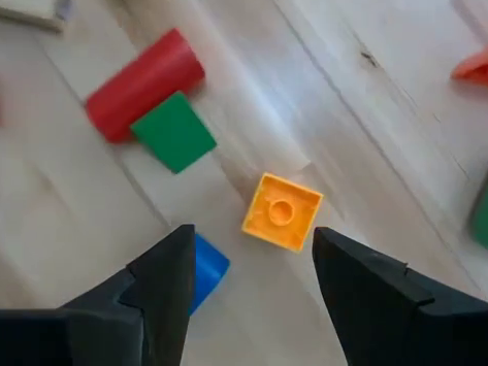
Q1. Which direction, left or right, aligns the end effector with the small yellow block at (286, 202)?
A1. From what I can see, right.

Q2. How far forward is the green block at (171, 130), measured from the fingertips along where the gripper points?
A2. About 8 cm along the axis.

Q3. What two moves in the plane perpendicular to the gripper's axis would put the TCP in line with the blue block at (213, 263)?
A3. It's 2 cm to the left and 5 cm down in the gripper's frame.

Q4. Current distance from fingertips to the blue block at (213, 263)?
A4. Approximately 7 cm.

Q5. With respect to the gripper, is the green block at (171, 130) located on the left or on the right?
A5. Left for the green block at (171, 130).

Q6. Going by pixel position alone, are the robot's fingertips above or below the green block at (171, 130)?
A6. The robot's fingertips appear below the green block at (171, 130) in the photo.

